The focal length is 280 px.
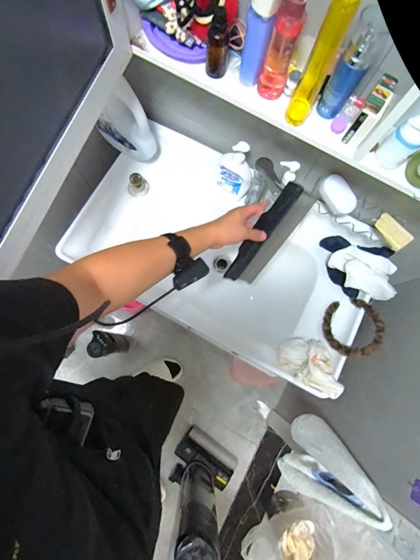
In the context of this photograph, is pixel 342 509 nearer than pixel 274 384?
Yes

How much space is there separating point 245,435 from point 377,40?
4.902 feet

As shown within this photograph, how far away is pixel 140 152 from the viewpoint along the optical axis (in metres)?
0.780

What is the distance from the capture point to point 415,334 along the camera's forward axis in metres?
0.810

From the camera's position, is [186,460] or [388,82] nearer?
[388,82]

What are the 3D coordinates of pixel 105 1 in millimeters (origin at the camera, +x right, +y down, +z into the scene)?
(-149, -397, 407)

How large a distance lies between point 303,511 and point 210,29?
4.983 ft

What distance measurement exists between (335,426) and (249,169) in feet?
2.550

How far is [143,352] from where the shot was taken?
146.6cm

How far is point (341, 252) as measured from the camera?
0.740 m

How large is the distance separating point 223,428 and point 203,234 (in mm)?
1200

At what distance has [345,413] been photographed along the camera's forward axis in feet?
2.761

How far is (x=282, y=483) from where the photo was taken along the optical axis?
135.6 cm

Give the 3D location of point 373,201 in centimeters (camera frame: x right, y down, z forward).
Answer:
(40.9, -19.5, 71.3)

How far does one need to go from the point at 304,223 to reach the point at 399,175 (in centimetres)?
35.8

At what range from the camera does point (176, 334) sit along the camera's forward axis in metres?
1.479

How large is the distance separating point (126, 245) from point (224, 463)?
1.255 m

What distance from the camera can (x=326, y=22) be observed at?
356 millimetres

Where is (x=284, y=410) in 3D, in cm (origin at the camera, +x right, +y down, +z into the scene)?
(37.5, 65.4, 142.6)

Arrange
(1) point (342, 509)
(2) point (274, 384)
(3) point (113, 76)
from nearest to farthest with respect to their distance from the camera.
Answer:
(3) point (113, 76) → (1) point (342, 509) → (2) point (274, 384)

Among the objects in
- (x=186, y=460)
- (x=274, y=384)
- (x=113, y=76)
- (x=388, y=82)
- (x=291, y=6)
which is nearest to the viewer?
(x=291, y=6)

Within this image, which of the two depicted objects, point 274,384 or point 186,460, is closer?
point 186,460

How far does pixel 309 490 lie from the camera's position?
2.339 ft
